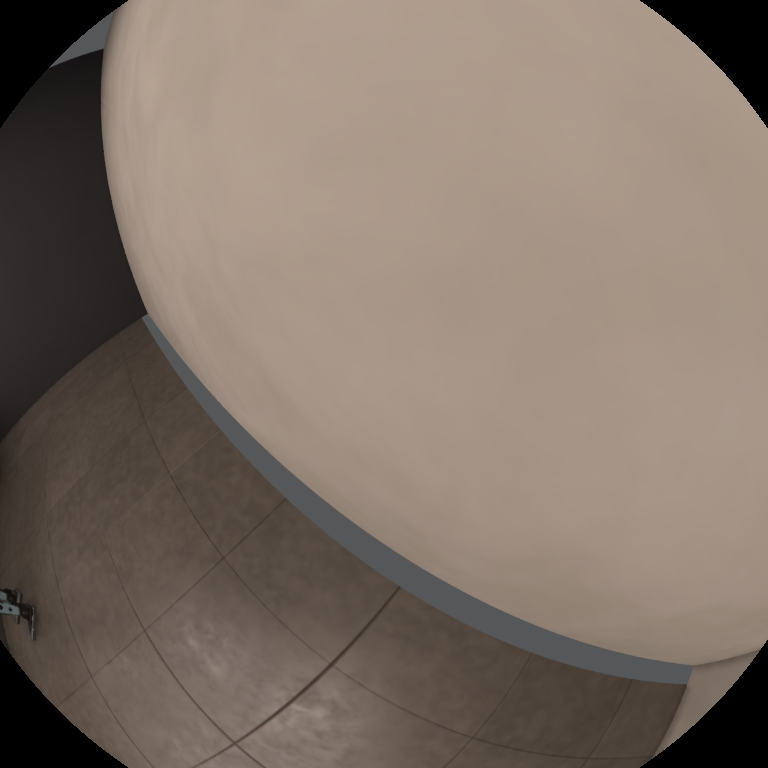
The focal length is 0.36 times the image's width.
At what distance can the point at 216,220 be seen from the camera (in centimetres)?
29.9

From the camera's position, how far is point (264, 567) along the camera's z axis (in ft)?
2.107

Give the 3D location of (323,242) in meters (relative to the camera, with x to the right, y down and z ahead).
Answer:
(-0.052, -0.122, 0.214)

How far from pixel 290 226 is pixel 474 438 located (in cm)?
26.3

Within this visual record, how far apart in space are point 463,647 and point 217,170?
107.5 centimetres

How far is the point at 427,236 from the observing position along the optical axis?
0.159 metres

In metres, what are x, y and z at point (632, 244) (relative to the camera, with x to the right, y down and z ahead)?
(0.123, -0.069, 0.086)

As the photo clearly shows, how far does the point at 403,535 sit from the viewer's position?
0.548 m

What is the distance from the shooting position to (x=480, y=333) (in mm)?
178

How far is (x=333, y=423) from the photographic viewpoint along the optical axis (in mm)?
410

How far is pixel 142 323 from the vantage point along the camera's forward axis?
1.882 m

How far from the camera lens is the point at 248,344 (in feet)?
1.503

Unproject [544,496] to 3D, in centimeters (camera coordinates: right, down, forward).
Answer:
(15.4, 10.8, 22.2)

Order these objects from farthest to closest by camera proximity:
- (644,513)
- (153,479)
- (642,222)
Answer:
(153,479) > (644,513) > (642,222)

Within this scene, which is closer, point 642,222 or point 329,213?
point 642,222

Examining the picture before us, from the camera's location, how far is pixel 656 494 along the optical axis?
5.32 inches

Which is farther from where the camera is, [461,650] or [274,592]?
[274,592]

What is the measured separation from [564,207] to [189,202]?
1.733ft

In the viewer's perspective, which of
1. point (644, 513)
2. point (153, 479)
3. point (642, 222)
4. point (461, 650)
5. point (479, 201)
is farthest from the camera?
point (153, 479)

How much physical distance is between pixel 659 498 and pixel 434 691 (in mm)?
731

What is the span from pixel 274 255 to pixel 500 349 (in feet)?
0.811

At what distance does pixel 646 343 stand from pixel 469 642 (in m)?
0.800
